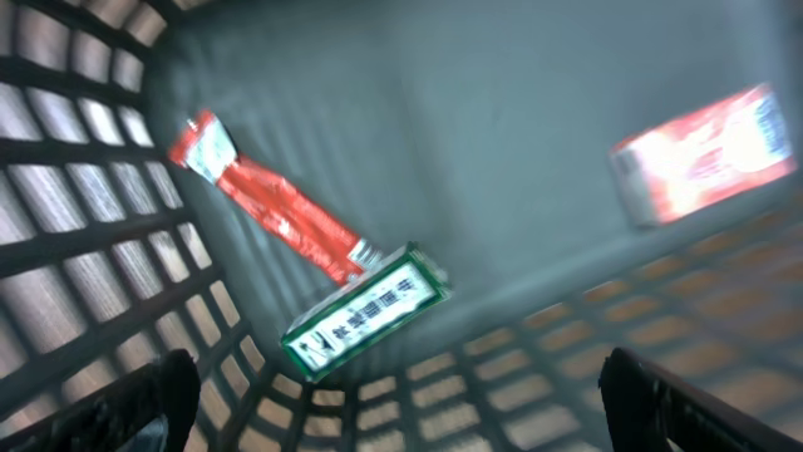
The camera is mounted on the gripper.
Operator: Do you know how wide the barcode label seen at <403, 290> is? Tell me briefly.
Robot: The real-world width of the barcode label seen at <403, 290> is close to 0.022 m.
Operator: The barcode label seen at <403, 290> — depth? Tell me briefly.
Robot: The distance between the lens and the barcode label seen at <403, 290> is 0.218 m.
